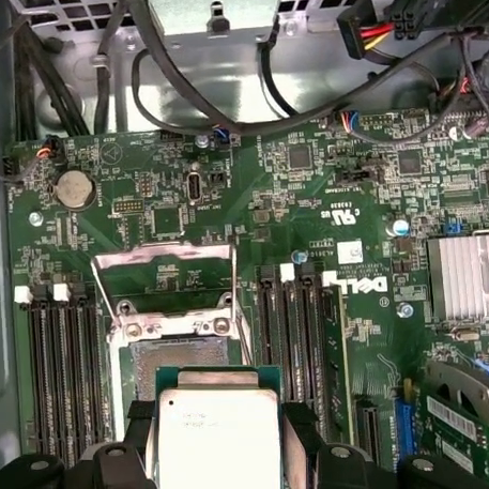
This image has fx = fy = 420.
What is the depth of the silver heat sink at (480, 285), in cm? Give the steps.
True span ≈ 4.2 cm
Endpoints: (477, 237), (482, 318)
Span in pixels = √((482 − 477)² + (318 − 237)²) = 81 px
Distance = focal length × true span / span in pixels = 420 × 4.2 / 81 = 21.8 cm
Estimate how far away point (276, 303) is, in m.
0.222
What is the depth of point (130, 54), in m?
0.249
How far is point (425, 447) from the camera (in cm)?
19.8
